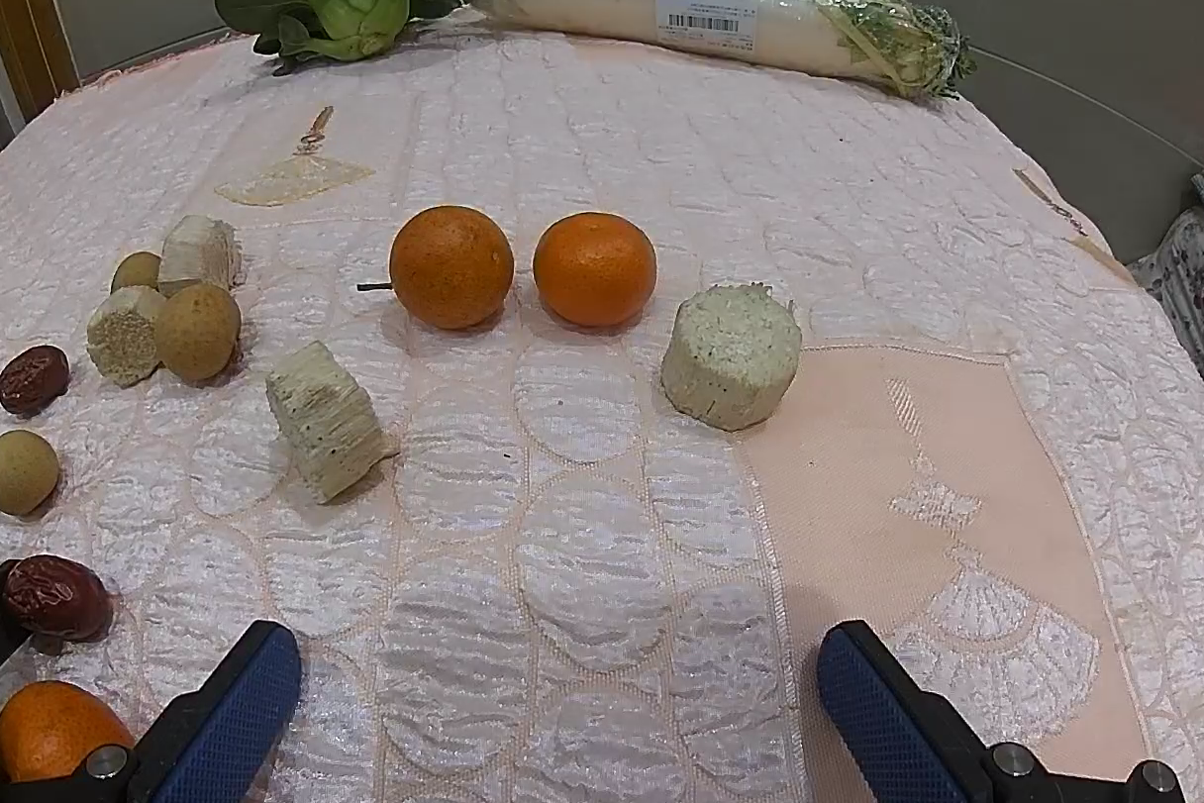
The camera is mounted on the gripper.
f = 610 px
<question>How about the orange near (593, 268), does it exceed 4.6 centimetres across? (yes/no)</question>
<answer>no</answer>
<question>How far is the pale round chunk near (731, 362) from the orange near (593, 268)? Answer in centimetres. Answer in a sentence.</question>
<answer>The pale round chunk near (731, 362) and the orange near (593, 268) are 4.3 centimetres apart.</answer>
